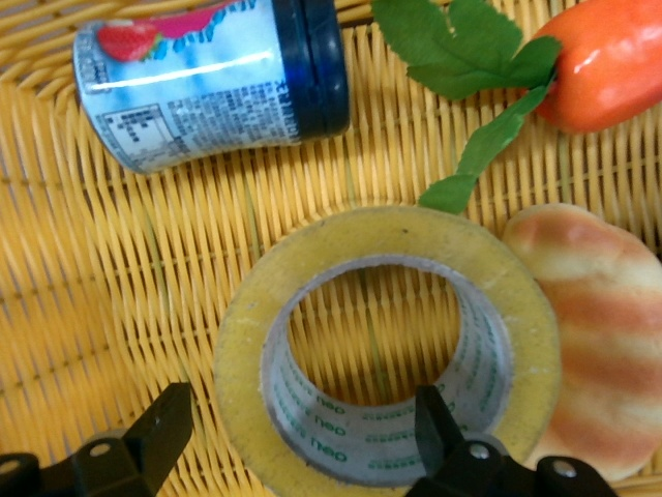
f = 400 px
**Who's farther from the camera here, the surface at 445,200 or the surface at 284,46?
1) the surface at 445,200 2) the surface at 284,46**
1

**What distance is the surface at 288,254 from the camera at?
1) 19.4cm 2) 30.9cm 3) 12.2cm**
3

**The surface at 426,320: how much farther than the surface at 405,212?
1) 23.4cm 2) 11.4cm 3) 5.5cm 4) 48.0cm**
3

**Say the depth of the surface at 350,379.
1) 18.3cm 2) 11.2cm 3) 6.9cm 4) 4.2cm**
1

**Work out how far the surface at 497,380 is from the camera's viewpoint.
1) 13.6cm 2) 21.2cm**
1

